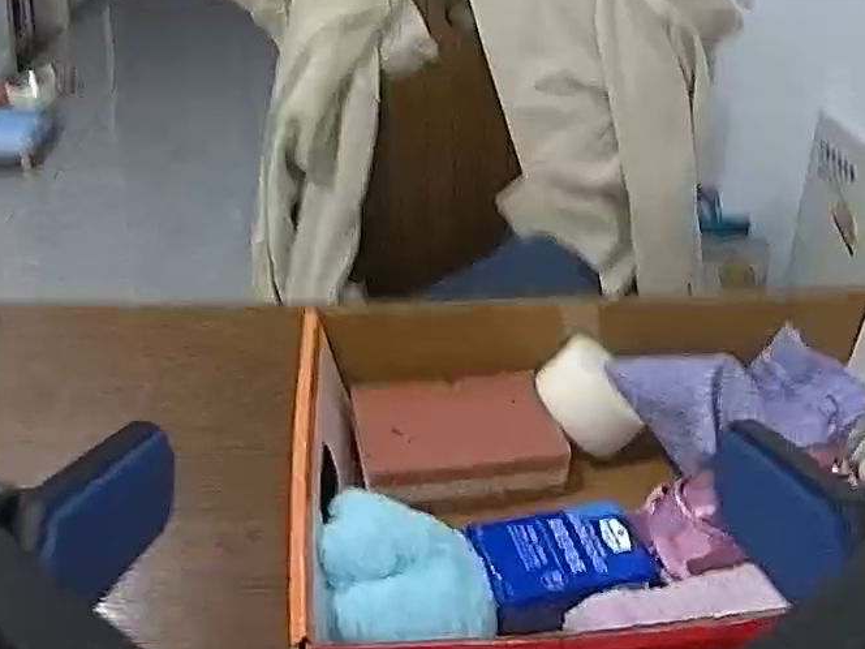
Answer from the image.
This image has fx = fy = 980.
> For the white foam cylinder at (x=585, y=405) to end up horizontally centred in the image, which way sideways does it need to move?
left
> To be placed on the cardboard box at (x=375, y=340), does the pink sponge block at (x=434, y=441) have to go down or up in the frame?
up
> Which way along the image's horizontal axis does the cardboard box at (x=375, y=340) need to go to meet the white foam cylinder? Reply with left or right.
right
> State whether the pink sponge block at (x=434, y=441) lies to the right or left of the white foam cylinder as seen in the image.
left
